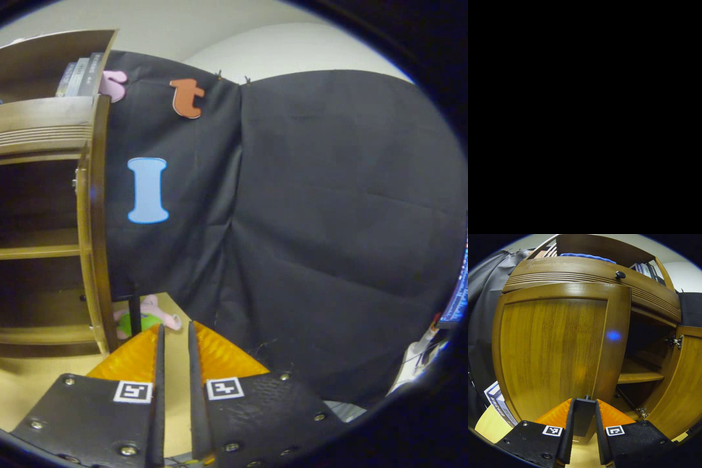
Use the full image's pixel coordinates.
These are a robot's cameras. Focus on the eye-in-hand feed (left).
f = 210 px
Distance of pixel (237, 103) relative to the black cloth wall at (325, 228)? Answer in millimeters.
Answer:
Approximately 864 millimeters.
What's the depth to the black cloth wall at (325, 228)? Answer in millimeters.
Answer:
Approximately 710 millimeters.
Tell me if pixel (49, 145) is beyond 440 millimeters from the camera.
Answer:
No.
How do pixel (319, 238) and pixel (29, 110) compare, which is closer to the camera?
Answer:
Pixel (29, 110).
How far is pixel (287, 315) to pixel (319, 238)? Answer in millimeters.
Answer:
Approximately 394 millimeters.
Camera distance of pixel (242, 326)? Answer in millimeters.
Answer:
Approximately 1138 millimeters.
